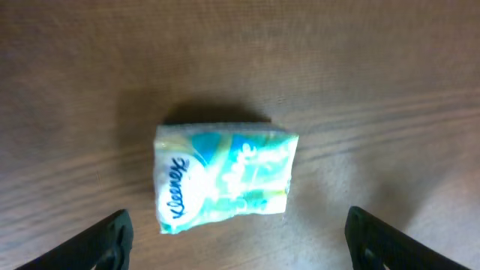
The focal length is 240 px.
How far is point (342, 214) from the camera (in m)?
0.20
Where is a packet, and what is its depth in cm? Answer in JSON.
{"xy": [222, 172], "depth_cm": 12.6}
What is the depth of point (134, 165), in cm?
14.1
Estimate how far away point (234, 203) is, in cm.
13.5
